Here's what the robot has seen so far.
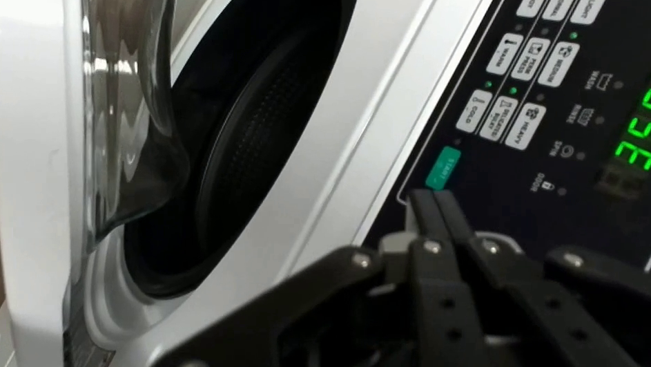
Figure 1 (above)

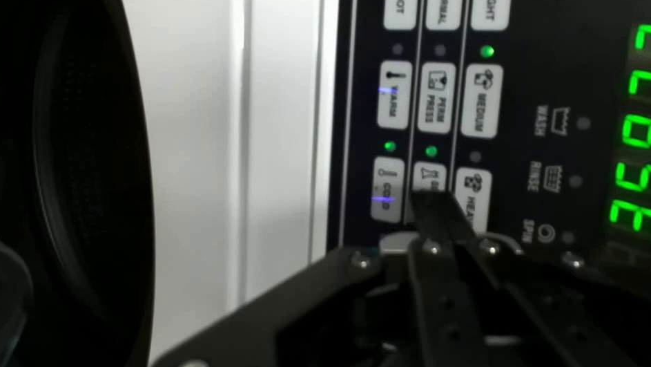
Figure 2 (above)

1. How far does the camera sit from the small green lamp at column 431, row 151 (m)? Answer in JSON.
{"answer_m": 0.187}
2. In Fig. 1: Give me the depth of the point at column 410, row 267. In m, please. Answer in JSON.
{"answer_m": 0.120}
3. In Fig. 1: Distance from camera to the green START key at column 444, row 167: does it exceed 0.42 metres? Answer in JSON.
{"answer": false}
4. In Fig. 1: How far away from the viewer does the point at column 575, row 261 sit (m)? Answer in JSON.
{"answer_m": 0.118}
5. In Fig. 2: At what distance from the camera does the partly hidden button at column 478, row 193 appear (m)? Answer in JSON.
{"answer_m": 0.180}
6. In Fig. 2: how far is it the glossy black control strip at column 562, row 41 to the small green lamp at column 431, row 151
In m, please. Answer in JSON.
{"answer_m": 0.057}
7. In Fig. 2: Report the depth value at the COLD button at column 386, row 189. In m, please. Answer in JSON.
{"answer_m": 0.199}
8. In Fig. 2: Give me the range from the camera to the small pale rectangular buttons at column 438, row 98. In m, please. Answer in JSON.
{"answer_m": 0.184}
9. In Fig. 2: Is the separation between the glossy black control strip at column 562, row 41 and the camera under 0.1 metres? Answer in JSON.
{"answer": false}
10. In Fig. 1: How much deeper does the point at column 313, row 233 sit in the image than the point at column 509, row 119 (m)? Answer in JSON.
{"answer_m": 0.063}
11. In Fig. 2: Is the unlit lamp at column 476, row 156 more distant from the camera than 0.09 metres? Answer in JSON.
{"answer": true}
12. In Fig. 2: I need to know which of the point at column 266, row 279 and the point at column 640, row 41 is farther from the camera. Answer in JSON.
{"answer": "point at column 266, row 279"}
